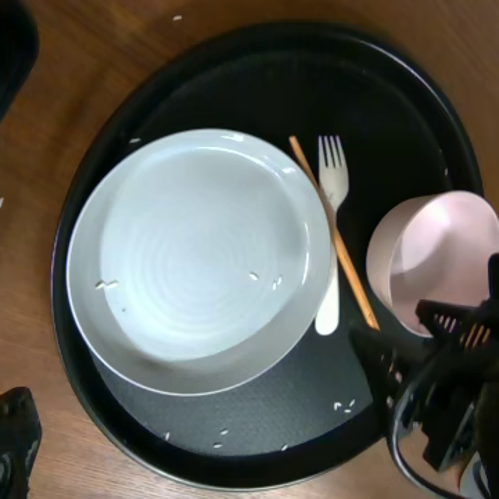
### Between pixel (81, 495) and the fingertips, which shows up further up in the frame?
In the frame, the fingertips appear further up.

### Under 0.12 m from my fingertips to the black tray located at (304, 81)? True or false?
false

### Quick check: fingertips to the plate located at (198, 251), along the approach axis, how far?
That'd be 21.8 cm.

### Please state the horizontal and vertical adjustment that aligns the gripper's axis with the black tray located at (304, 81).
It's 3.1 cm to the right and 3.9 cm up.

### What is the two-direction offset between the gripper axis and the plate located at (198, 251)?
Aligning the claw with the plate located at (198, 251) in the gripper's own frame takes 4.5 cm to the left and 7.0 cm down.

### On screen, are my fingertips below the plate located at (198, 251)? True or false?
True.

